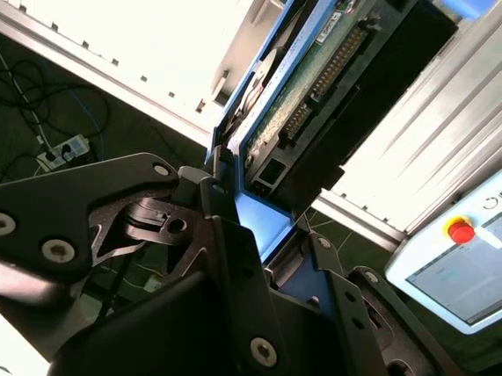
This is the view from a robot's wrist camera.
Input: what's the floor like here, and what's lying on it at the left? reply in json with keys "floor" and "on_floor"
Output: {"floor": "dark green", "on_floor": ["cables", "power strip"]}
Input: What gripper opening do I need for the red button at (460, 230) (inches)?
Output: 1.3
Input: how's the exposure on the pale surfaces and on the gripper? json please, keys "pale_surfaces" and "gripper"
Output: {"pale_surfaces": "very bright, washed out in places", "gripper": "dark"}
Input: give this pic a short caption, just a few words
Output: black gripper at a blue-framed electronics unit
